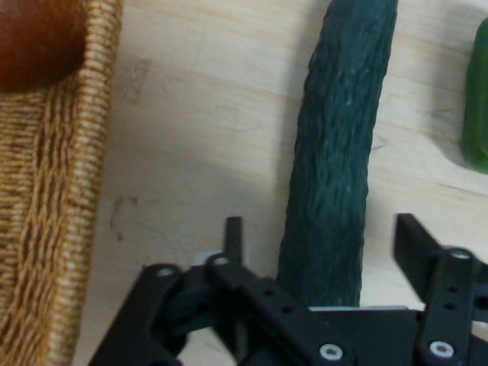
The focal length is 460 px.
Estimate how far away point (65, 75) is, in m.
0.202
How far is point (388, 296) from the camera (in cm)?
23.2
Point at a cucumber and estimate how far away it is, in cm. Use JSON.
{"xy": [336, 153], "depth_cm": 20.6}
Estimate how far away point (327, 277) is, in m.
0.198
